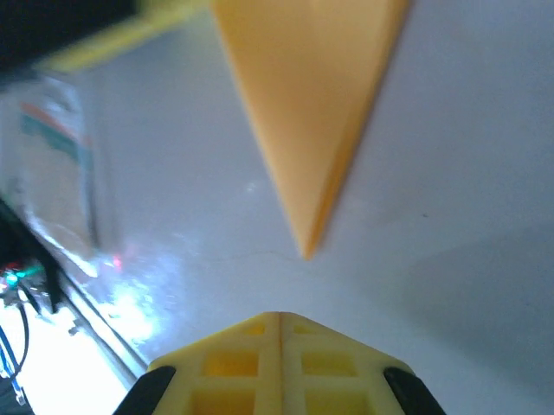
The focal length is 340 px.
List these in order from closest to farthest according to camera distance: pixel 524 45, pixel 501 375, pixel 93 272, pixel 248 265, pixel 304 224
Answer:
pixel 524 45
pixel 501 375
pixel 304 224
pixel 248 265
pixel 93 272

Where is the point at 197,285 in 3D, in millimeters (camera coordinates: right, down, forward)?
(-37, 37, 161)

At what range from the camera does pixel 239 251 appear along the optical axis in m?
0.13

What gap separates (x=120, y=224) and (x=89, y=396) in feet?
0.91

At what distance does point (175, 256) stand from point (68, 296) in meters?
0.21

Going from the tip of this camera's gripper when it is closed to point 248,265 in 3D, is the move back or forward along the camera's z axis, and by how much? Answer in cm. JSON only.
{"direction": "forward", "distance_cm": 3.9}

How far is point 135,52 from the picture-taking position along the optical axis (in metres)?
0.14

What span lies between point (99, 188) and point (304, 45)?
157 millimetres

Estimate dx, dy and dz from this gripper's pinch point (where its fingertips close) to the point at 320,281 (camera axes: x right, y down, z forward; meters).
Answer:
(0.014, -0.009, 0.018)

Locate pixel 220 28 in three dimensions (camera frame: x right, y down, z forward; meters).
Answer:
(-0.017, -0.057, 0.107)

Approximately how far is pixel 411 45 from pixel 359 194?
38 mm

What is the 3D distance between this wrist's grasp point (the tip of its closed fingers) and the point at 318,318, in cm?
2.7

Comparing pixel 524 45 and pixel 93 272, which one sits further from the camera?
pixel 93 272

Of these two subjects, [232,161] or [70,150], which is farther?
[70,150]

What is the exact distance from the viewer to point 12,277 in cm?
35.2

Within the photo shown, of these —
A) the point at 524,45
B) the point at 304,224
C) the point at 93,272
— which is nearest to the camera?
the point at 524,45

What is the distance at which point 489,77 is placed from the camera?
0.223 ft

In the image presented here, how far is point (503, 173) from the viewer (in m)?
0.07

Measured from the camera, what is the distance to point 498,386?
0.278 ft

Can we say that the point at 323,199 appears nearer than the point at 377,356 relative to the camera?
No

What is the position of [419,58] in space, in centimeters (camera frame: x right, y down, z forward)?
(3.2, -3.3, 7.5)

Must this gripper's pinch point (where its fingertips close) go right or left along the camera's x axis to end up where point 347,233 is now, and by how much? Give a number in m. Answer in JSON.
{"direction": "right", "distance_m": 0.020}

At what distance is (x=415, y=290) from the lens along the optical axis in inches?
3.60

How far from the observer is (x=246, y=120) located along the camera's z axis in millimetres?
112

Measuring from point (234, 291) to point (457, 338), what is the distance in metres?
0.09

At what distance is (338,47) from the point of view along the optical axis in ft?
0.28

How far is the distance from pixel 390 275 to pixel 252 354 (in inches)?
1.81
